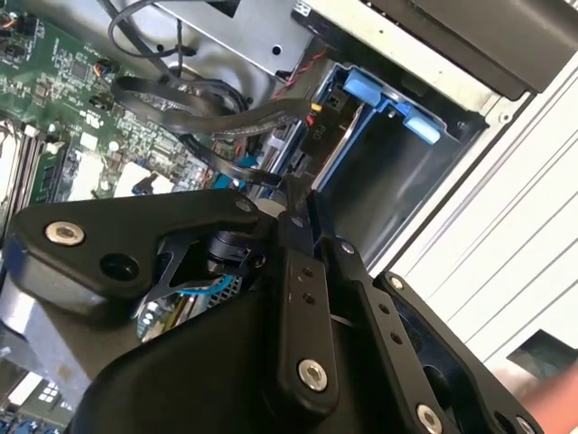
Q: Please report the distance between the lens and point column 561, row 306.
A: About 38.6 centimetres
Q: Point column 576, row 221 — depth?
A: About 33.7 centimetres
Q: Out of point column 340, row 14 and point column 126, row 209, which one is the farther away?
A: Point column 340, row 14
